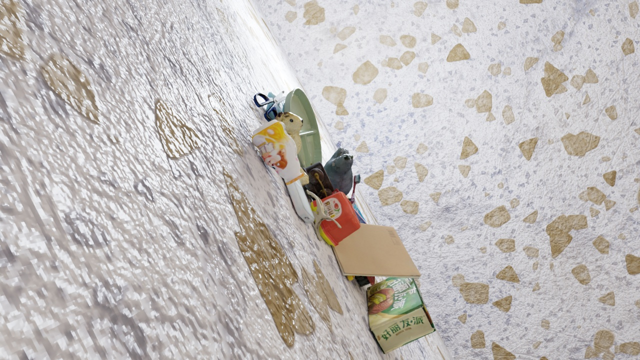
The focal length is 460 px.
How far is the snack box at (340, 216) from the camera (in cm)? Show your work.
Endpoints: (324, 197), (345, 238)
True size: about 9.4 cm
Apparent size = sqrt((345 - 324)^2 + (238 - 197)^2) = 46 px
Depth = focal length * true size / apparent size = 460 * 9.4 / 46 = 94.0 cm
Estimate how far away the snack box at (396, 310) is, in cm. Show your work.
Endpoints: (381, 280), (409, 343)
True size: about 14.7 cm
Apparent size = sqrt((409 - 381)^2 + (343 - 280)^2) = 69 px
Depth = focal length * true size / apparent size = 460 * 14.7 / 69 = 98.0 cm
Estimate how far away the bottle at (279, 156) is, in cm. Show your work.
Endpoints: (265, 123), (303, 184)
True size: about 12.2 cm
Apparent size = sqrt((303 - 265)^2 + (184 - 123)^2) = 72 px
Depth = focal length * true size / apparent size = 460 * 12.2 / 72 = 77.9 cm
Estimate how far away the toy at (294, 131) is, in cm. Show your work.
Endpoints: (281, 111), (308, 183)
True size: about 15.7 cm
Apparent size = sqrt((308 - 281)^2 + (183 - 111)^2) = 77 px
Depth = focal length * true size / apparent size = 460 * 15.7 / 77 = 93.8 cm
